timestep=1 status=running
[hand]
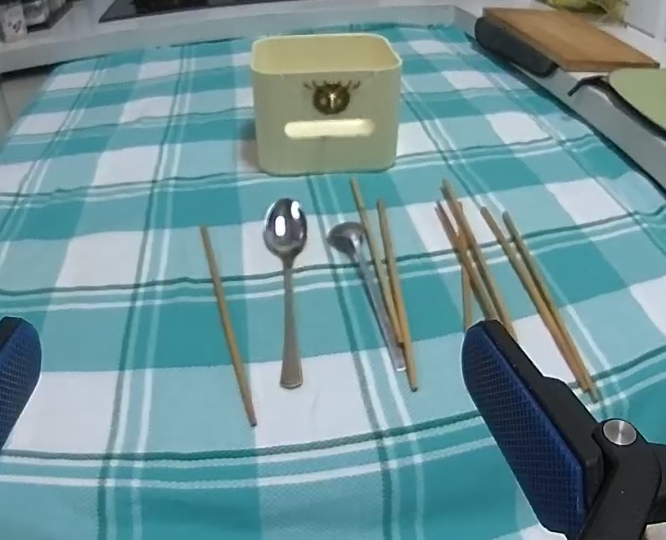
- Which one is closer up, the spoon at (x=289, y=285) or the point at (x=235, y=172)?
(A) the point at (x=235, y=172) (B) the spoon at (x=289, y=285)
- (B)
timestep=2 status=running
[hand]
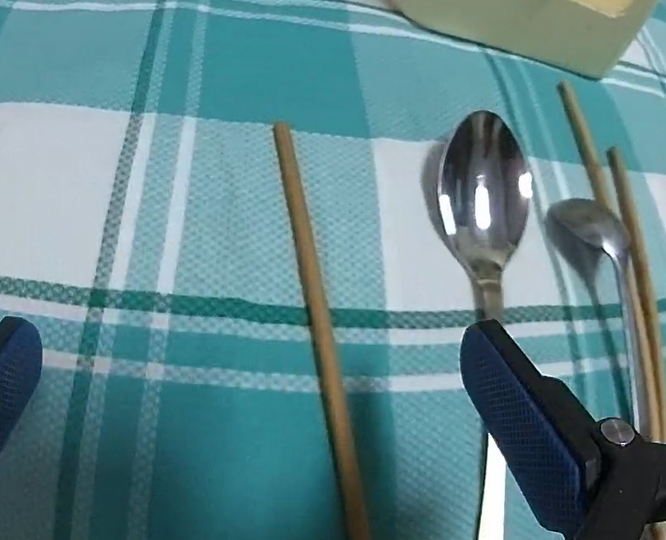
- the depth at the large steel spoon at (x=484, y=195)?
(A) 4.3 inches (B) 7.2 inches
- (B)
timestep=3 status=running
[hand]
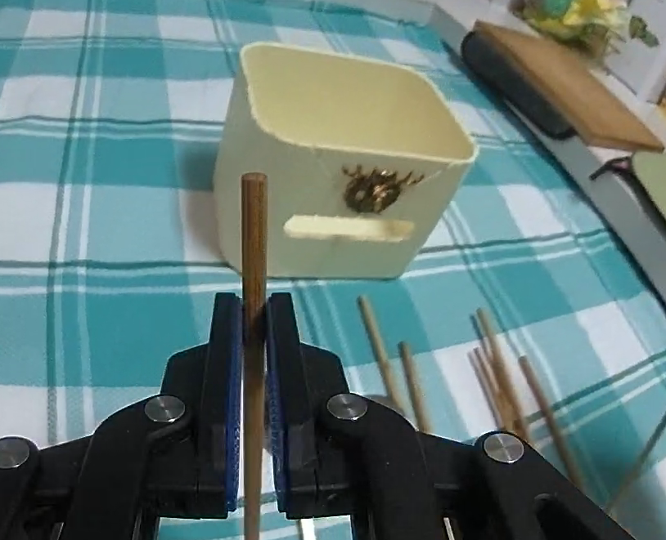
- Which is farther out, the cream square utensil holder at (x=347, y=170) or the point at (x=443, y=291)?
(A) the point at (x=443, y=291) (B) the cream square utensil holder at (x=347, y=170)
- (A)
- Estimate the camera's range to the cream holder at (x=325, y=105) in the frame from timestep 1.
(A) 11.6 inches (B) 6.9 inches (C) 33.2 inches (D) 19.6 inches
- (D)
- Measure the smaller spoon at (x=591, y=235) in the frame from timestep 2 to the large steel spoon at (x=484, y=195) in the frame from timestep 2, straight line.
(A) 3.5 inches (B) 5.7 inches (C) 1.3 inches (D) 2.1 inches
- (D)
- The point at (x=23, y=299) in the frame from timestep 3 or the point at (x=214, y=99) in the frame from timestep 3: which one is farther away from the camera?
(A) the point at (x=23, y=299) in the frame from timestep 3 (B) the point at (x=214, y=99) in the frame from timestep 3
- (B)
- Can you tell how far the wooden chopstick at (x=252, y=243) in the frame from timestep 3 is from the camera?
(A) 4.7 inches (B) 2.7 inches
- (A)
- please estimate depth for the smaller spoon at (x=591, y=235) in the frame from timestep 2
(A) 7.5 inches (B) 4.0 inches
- (A)
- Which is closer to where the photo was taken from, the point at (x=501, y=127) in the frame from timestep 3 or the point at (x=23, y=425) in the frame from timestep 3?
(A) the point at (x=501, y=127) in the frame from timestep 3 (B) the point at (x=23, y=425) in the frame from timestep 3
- (B)
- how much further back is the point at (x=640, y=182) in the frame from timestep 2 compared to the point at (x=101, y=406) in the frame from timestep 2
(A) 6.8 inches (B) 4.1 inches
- (B)
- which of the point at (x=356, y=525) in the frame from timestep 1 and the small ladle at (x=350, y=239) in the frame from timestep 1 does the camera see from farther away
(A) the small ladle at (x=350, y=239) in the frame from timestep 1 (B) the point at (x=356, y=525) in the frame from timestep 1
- (A)
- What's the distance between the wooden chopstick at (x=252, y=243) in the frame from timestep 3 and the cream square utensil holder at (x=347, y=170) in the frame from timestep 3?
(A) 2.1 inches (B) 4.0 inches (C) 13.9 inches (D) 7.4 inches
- (D)
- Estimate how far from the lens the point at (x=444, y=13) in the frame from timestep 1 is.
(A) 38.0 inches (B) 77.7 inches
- (A)
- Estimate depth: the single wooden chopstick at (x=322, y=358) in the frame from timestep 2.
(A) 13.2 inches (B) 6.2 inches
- (B)
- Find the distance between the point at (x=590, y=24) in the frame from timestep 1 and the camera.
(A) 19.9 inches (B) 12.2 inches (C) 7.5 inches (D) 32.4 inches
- (D)
